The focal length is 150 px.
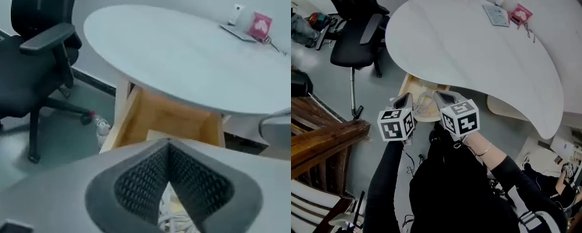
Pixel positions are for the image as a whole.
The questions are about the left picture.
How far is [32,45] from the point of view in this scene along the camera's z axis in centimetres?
34.6

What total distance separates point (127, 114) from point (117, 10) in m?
0.298

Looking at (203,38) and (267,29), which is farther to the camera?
(267,29)

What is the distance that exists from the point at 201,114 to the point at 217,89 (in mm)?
194

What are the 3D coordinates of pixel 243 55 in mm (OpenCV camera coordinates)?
(250, -143, 303)

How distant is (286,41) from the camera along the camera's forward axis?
0.455m

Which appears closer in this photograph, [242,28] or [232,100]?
[232,100]

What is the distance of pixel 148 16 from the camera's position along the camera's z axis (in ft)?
1.178

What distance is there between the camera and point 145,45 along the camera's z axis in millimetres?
229

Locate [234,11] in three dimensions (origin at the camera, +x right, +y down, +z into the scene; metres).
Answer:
(0.389, -0.438, 0.456)

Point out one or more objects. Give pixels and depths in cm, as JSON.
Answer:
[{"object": "drawer", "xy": [165, 118], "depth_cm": 41.2}]

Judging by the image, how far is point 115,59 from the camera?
0.603ft

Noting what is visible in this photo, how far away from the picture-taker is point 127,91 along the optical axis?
35.2 centimetres

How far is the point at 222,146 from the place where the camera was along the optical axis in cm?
28.2

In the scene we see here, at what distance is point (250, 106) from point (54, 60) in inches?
26.63

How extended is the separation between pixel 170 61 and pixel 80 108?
32.82 inches

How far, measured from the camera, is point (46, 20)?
584mm

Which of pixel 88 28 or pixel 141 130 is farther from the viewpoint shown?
pixel 141 130
